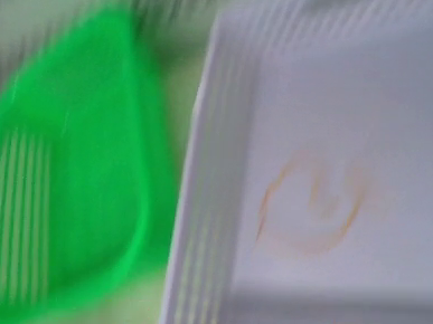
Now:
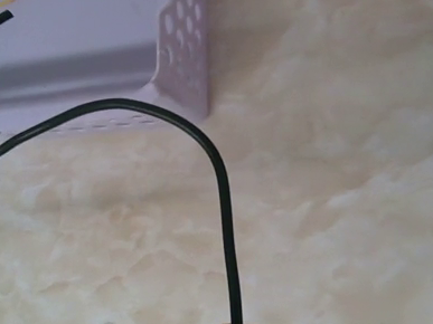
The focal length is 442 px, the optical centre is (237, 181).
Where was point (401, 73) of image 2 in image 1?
out of view
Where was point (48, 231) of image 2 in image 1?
out of view
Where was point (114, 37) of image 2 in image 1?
[424, 290]
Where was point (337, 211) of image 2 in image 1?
out of view
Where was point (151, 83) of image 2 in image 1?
out of view
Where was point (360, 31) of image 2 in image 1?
out of view
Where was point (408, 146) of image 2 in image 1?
out of view
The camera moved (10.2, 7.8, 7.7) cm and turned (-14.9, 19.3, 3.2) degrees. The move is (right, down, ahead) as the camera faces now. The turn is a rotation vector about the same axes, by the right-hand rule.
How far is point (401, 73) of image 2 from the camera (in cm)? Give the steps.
Match in image 1: out of view, so can't triangulate
Depth ≈ 23.6 cm
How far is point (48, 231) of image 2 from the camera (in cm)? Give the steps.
Match in image 1: out of view, so can't triangulate
Depth ≈ 27.9 cm
